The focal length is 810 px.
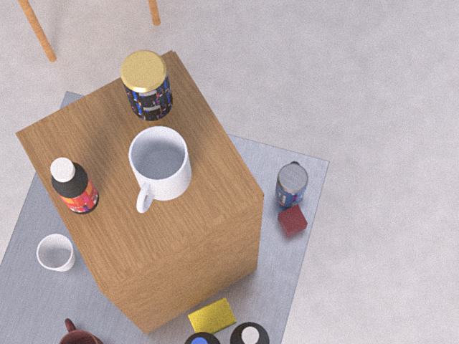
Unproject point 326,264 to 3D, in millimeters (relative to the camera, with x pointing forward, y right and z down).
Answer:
(2549, 307, 293)

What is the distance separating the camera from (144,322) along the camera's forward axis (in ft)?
5.234

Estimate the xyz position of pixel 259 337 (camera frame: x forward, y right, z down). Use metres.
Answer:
(1.492, 0.055, 0.306)

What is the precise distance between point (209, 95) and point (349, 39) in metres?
0.525

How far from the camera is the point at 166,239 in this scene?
119.5 cm

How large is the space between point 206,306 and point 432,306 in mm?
1049

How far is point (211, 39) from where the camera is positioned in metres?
2.792

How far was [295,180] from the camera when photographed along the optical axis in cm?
169.9

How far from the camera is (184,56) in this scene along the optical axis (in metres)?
2.775

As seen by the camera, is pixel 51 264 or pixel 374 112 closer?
pixel 51 264

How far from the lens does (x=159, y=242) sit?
3.918ft

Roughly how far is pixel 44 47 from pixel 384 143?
3.831 ft

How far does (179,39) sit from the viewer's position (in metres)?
2.795

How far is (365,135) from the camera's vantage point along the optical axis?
2.678 metres

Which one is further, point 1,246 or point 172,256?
point 1,246

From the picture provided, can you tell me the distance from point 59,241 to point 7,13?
4.471 feet

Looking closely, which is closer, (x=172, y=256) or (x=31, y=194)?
(x=172, y=256)
